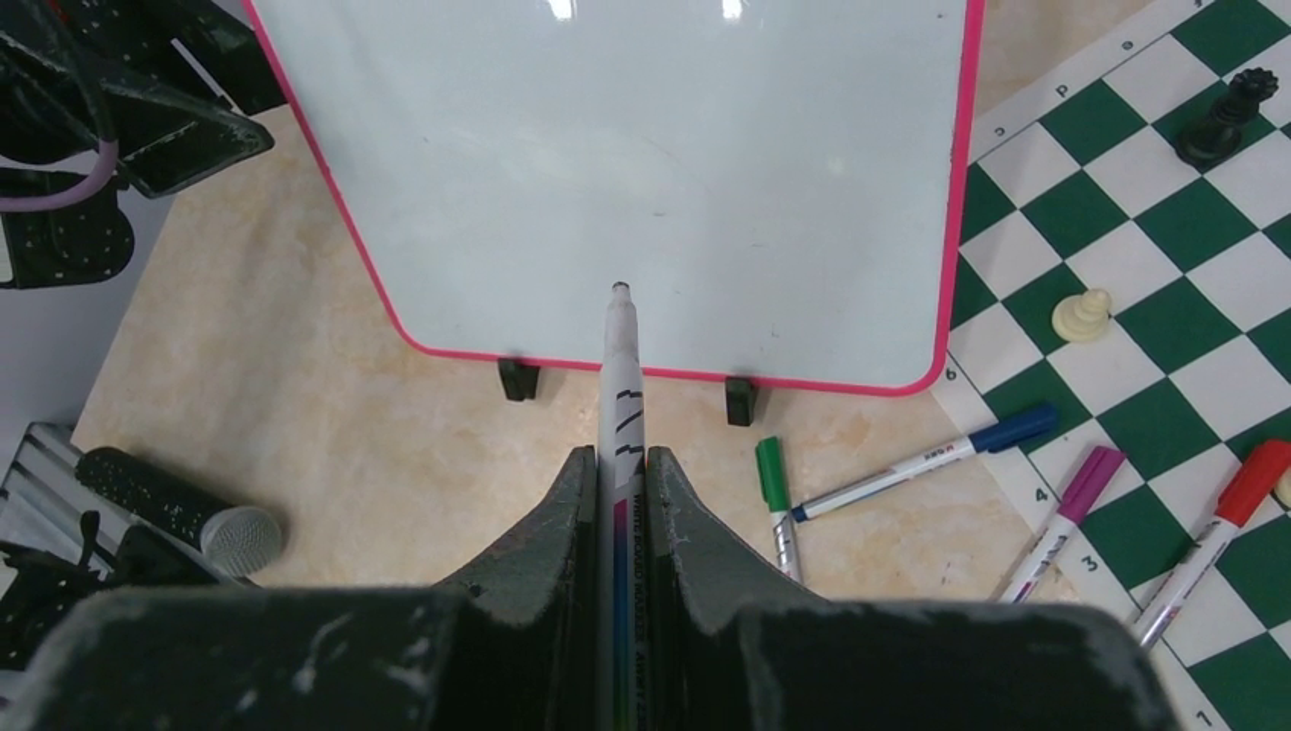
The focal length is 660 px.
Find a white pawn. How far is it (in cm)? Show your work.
Pixel: (1084, 316)
Opposite edges: (1052, 315), (1110, 315)
Apparent size = 1110 − 1052 = 58 px
True size ≈ 2.7 cm
Distance = focal length × true size / apparent size = 660 × 2.7 / 58 = 30.7 cm
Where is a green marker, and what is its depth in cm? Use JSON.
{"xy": [778, 488], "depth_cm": 36.8}
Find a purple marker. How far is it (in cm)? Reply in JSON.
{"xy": [1066, 518], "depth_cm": 31.5}
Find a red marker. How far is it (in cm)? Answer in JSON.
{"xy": [1218, 533], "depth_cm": 29.0}
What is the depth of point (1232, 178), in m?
0.32
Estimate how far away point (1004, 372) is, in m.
0.34
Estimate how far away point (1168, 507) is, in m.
0.31
